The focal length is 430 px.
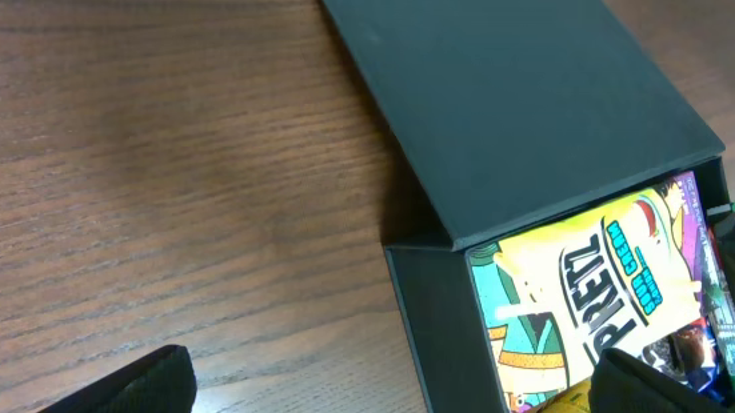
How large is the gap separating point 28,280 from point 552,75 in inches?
10.99

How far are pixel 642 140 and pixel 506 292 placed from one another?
12.4 cm

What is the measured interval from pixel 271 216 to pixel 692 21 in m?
0.403

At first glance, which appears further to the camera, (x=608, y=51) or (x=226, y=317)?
(x=608, y=51)

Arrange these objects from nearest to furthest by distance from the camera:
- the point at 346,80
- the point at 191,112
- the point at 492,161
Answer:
the point at 492,161, the point at 191,112, the point at 346,80

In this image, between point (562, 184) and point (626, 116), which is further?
point (626, 116)

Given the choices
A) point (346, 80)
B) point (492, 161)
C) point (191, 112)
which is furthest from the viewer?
point (346, 80)

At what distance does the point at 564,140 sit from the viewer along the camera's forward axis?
21.8 centimetres

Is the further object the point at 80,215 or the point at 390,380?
the point at 390,380

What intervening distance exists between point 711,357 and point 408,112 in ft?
0.806

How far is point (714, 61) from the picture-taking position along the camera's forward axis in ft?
1.241

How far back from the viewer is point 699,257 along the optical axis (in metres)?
0.223

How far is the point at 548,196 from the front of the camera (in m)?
0.199

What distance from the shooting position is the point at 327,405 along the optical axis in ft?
0.786

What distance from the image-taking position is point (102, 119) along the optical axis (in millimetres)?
209

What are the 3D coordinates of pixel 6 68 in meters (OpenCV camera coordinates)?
(-0.158, -0.060, 0.198)

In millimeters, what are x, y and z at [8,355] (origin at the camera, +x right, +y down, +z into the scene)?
(-155, 64, 192)

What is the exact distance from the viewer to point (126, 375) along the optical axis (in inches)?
3.07

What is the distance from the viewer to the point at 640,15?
0.345 meters

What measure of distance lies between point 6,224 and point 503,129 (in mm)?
230

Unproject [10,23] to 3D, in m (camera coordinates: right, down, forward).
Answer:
(-0.157, -0.081, 0.199)

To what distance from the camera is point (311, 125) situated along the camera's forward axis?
244 mm

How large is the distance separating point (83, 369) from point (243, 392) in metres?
0.073
